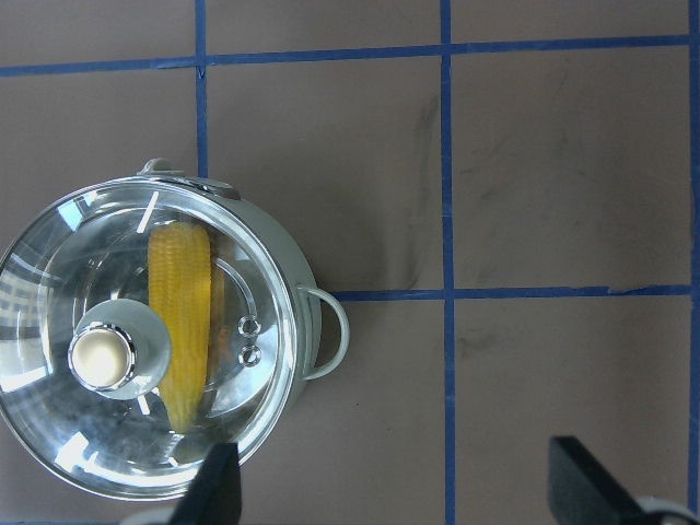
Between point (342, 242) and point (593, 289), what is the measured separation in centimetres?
24.8

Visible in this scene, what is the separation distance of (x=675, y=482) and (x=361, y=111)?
0.478 metres

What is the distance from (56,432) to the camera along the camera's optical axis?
0.388m

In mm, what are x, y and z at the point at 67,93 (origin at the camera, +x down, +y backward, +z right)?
(-167, -508, -292)

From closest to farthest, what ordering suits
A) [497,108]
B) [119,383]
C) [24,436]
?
[119,383]
[24,436]
[497,108]

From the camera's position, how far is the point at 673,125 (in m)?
0.481

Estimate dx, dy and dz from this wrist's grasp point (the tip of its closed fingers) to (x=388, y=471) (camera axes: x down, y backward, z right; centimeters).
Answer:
(15.4, -34.7, 2.1)

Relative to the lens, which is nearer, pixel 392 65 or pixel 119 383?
pixel 119 383

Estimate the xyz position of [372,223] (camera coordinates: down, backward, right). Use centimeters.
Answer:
(-3.5, -49.8, 1.6)

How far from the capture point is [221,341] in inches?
17.01

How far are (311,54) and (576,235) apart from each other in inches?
12.34

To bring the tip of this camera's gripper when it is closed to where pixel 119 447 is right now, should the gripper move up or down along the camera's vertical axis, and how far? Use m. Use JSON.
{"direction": "down", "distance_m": 0.091}

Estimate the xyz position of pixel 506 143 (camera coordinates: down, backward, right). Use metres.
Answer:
(-0.112, -0.489, 0.145)

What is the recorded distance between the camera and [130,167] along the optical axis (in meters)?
0.508

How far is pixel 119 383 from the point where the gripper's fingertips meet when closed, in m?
0.229

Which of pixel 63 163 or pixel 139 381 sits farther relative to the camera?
pixel 63 163

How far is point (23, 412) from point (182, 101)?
0.310 meters

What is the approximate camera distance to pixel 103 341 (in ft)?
1.049

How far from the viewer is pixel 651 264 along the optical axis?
48.7 centimetres

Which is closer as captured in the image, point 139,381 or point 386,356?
point 139,381

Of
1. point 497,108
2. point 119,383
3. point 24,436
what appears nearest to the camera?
point 119,383

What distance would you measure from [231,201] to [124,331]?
0.415 feet

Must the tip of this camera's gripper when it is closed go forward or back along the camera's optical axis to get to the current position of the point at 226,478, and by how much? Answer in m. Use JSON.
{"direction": "back", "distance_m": 0.030}

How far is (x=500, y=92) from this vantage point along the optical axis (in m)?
0.487

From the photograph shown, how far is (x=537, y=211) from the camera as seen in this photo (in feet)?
1.609

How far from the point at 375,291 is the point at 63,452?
29.4 centimetres

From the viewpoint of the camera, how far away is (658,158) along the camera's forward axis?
0.483 meters
